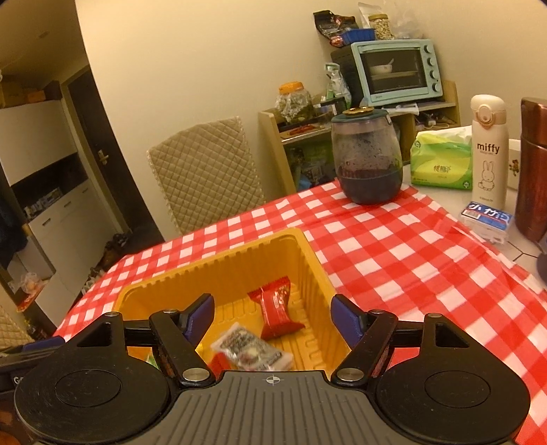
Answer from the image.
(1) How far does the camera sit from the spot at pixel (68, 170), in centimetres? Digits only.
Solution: 222.2
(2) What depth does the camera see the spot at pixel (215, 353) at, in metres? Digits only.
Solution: 0.247
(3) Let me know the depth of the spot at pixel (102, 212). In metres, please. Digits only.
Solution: 2.623
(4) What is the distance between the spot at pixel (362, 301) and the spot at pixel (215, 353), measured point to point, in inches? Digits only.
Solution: 6.7
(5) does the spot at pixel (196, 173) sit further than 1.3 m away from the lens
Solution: No
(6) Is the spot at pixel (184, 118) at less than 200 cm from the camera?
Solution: Yes
